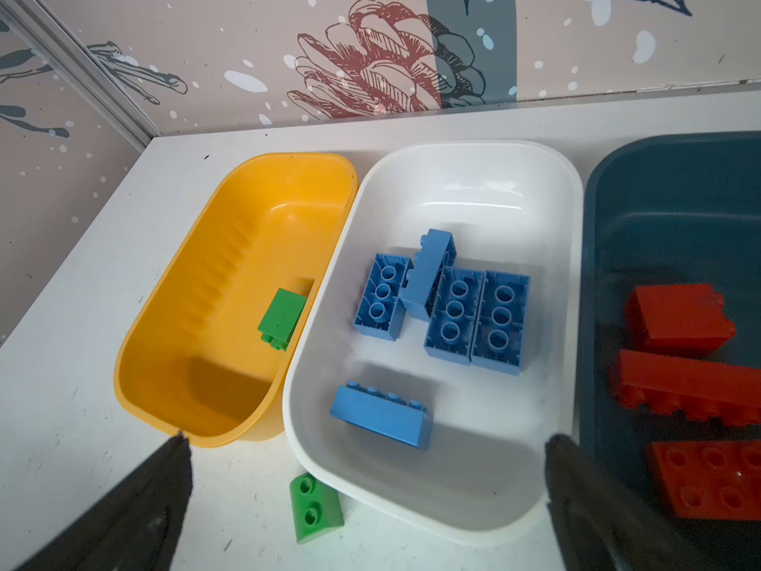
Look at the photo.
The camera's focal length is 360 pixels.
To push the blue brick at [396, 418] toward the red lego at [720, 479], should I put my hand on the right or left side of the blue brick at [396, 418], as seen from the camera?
left

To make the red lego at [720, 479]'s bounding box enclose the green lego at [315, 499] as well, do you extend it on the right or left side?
left

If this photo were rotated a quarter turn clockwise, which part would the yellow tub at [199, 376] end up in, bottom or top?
top

